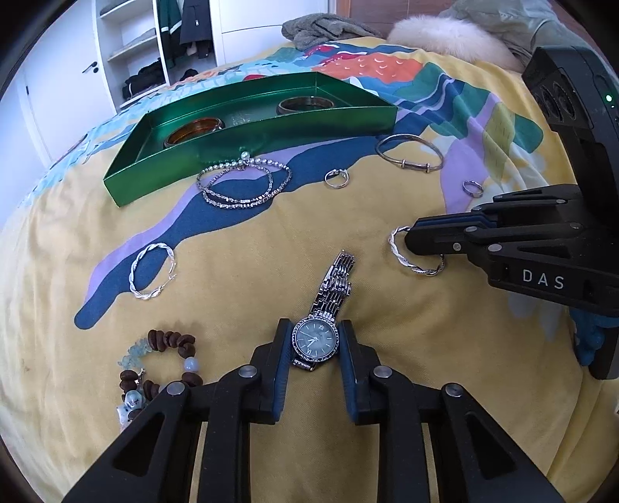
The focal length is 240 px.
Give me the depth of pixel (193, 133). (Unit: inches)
around 9.0 in
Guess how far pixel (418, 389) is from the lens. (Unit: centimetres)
around 6.8 cm
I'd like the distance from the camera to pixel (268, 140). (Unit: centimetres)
around 19.1 cm
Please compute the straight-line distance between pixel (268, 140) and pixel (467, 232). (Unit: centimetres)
around 17.6 cm
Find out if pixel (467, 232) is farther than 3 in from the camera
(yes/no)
yes
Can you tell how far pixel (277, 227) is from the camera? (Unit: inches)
around 5.7 in
